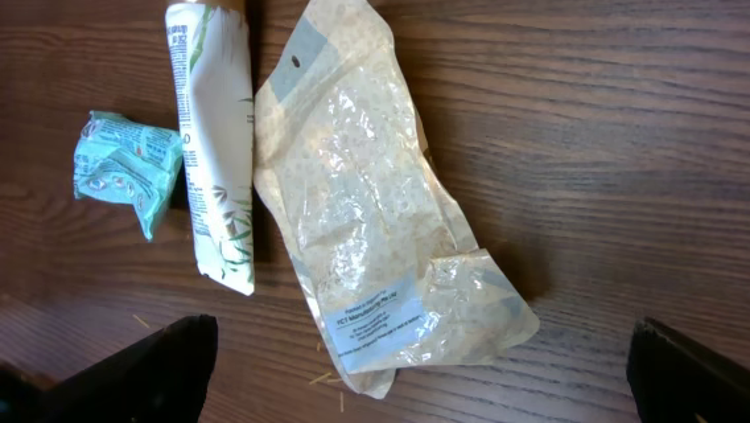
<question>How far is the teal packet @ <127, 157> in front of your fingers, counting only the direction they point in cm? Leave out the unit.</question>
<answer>23</answer>
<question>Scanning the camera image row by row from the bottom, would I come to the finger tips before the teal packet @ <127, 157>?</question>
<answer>yes</answer>
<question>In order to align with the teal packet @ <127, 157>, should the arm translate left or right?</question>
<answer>left</answer>
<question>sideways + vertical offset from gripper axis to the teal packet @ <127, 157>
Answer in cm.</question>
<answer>23 left, 5 down</answer>
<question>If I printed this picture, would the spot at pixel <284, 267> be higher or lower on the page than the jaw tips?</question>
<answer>higher</answer>
